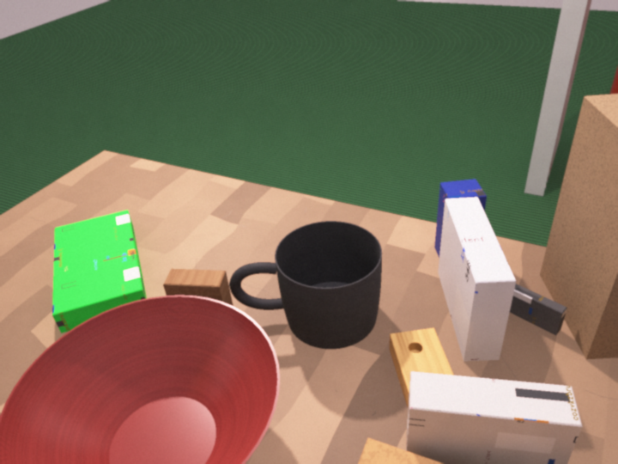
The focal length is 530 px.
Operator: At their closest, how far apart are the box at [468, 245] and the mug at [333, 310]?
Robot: 6.0 cm.
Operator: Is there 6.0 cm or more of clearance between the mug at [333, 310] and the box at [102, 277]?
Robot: Yes.
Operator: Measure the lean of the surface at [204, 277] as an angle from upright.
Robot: 90°.
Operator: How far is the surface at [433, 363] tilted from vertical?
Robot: 90°.
